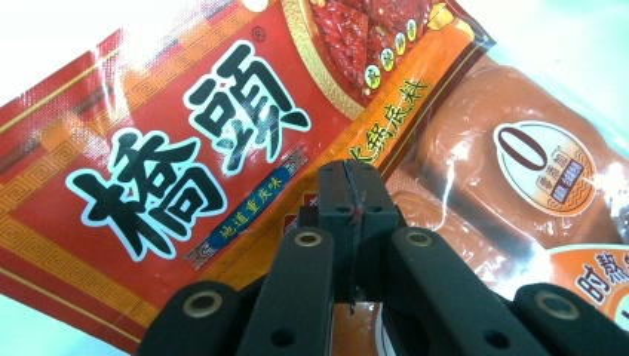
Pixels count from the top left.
Judging from the image, how far is the spot at (543, 63) from the orange blocks seen at (482, 159)? [centimeters] Roughly is fine. Spell it out.
Nine centimetres.
Which lies at a shorter distance from the camera: the orange blocks seen at (482, 159) or the spot at (543, 63)?
The orange blocks seen at (482, 159).
Report the depth value at the spot at (218, 270). [centimeters] Roughly is fine. Spell it out.
Eleven centimetres.
what depth is the spot at (318, 328) at
[centimeters] Roughly is fine. Spell it out.
Five centimetres.
Along the viewing direction, how far away is the spot at (407, 40)? [centimeters] Roughly is fine. Spell it out.
Fourteen centimetres.
Which one is farther, camera-wise: the spot at (530, 43) or the spot at (337, 235)?
The spot at (530, 43).
How far apart, point to point, are the spot at (530, 43) and the spot at (386, 156)? [centimeters] Roughly is fine. Spell it out.
Twelve centimetres.
Camera distance of the spot at (386, 156)? [centimeters] Roughly is fine. Spell it out.
Eleven centimetres.
